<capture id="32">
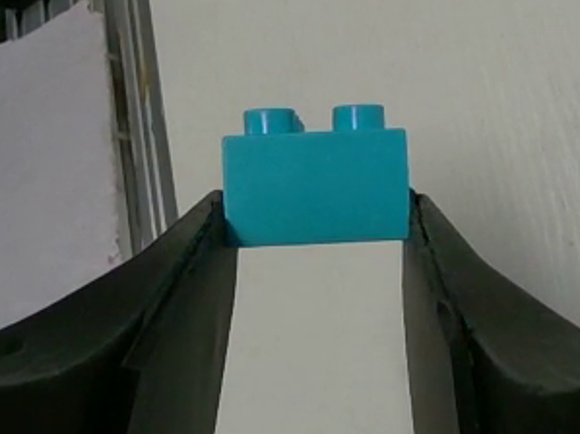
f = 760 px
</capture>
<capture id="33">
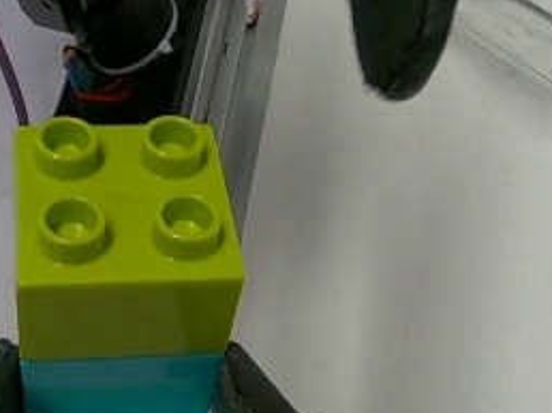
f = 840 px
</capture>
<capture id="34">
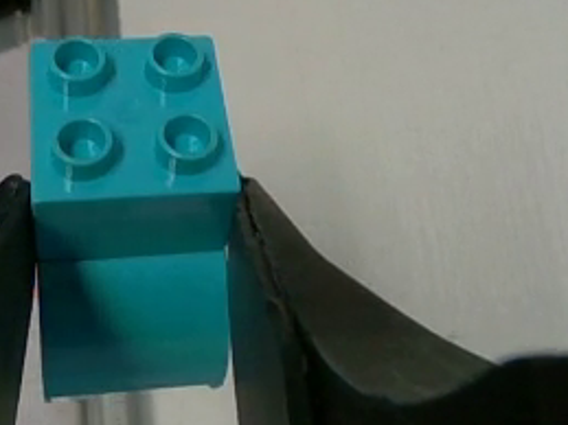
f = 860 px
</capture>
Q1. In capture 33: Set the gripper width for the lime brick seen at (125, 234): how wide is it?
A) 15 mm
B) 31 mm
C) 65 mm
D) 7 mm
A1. B

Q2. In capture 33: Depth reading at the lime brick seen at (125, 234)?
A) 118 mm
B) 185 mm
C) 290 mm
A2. A

